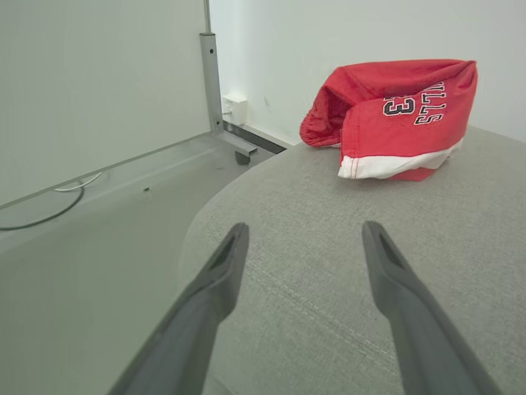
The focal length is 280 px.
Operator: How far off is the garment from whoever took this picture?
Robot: 29.2 centimetres
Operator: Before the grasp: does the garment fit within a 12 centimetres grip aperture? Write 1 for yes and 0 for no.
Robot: 0
